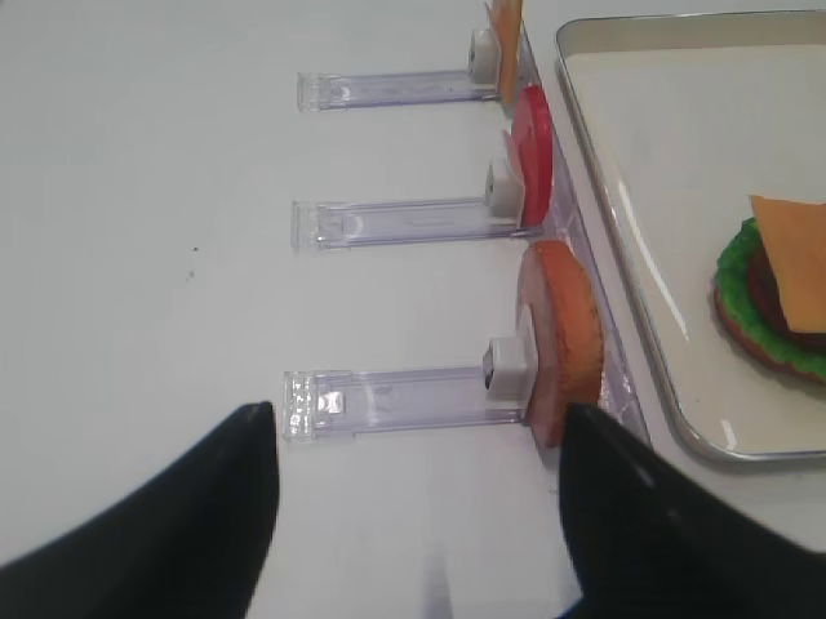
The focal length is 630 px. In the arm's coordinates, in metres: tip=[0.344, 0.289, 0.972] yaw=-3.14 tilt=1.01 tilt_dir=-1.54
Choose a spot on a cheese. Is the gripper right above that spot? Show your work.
Cheese: pixel (793, 226)
Going straight down, the gripper lands at: (434, 610)
Error right in the image ≈ 0.196 m
Error up in the image ≈ 0.174 m
Image right, in the arm's axes = (cos(yaw), sin(yaw)) = (cos(-3.14), sin(-3.14)) = (-1.000, -0.002)
Image up, in the arm's axes = (-sin(yaw), cos(yaw)) = (0.002, -1.000)
Move = error right × image right + error up × image up = 0.196 × (-1.000, -0.002) + 0.174 × (0.002, -1.000) = (-0.196, -0.174) m
Goal = tip + move = (0.344, 0.289) + (-0.196, -0.174) = (0.148, 0.115) m
Distance to move = √((-0.196)² + (-0.174)²) = 0.262 m
Lined up (within 0.02 m)? 0.262 ≥ 0.02, so no
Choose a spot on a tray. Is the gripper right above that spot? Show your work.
Tray: pixel (698, 110)
Going straight down, the gripper lands at: (434, 610)
Error right in the image ≈ 0.206 m
Error up in the image ≈ 0.331 m
Image right, in the arm's axes = (cos(yaw), sin(yaw)) = (cos(-3.14), sin(-3.14)) = (-1.000, -0.002)
Image up, in the arm's axes = (-sin(yaw), cos(yaw)) = (0.002, -1.000)
Move = error right × image right + error up × image up = 0.206 × (-1.000, -0.002) + 0.331 × (0.002, -1.000) = (-0.205, -0.331) m
Goal = tip + move = (0.344, 0.289) + (-0.205, -0.331) = (0.139, -0.042) m
Distance to move = √((-0.205)² + (-0.331)²) = 0.389 m
Lined up (within 0.02 m)? 0.389 ≥ 0.02, so no
